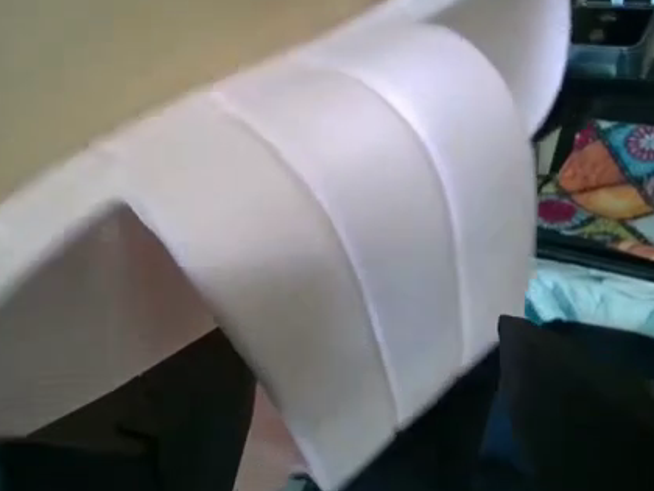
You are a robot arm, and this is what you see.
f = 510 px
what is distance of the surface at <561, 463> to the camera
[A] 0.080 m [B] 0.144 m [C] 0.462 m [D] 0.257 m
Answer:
[A] 0.080 m
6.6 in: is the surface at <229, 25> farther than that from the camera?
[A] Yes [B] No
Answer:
[B] No
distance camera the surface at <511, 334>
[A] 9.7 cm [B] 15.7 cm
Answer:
[A] 9.7 cm
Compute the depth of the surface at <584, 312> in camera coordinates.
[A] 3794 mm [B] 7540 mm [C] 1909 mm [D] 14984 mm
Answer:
[C] 1909 mm
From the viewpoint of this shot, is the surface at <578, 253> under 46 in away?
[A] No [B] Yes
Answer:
[A] No
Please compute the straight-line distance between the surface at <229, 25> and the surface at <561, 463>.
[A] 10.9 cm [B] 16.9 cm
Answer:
[A] 10.9 cm
